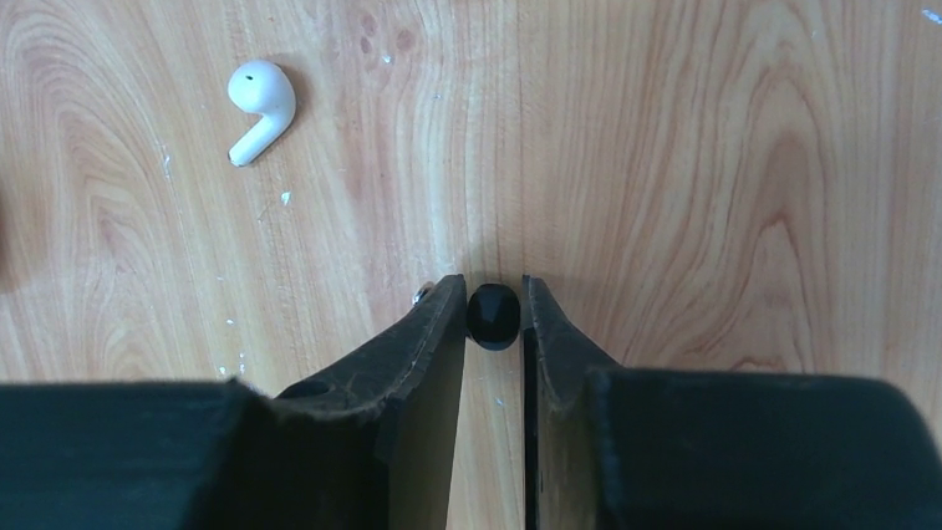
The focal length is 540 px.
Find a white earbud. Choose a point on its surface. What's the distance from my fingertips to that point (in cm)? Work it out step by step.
Where the fingertips would meet: at (485, 293), depth ≈ 14.9 cm
White earbud: at (261, 95), depth ≈ 14.1 cm
Forward = object depth - fingertip depth = 14.1 - 14.9 = -0.8 cm
Right of the fingertips ≈ -5.9 cm
Down from the fingertips ≈ -5.3 cm
Total distance = sqrt(forward^2 + right^2 + down^2) = sqrt((-0.8)^2 + (-5.9)^2 + (-5.3)^2) = 8.0 cm
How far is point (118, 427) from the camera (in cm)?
3.3
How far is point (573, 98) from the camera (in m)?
0.140
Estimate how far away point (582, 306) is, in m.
0.152
